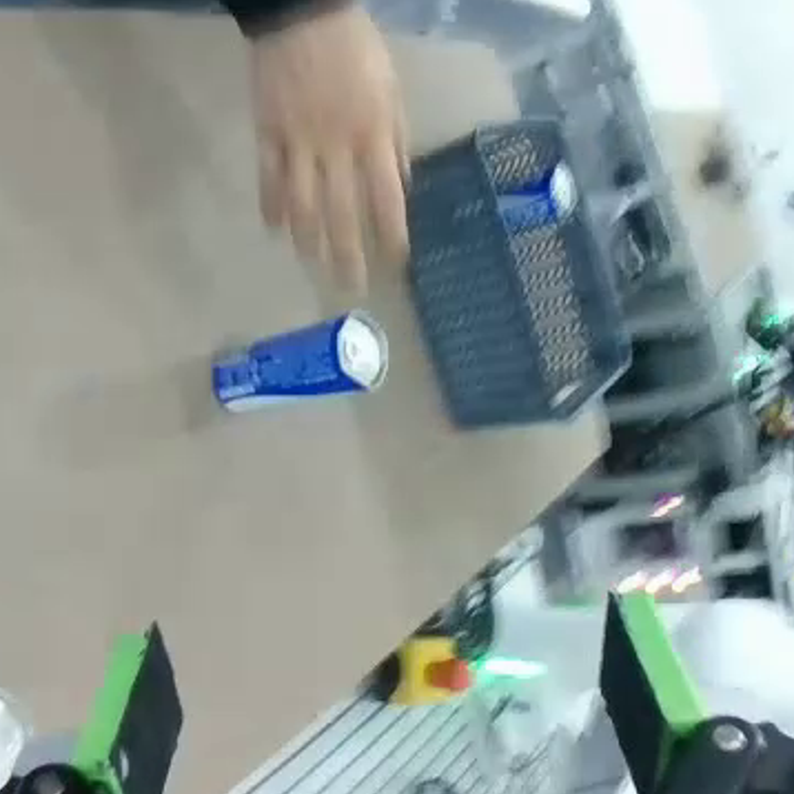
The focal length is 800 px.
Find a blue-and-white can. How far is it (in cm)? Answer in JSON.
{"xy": [336, 355], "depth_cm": 53.4}
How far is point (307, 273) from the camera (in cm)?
69.9
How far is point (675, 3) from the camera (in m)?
2.906
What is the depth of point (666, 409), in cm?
261.3
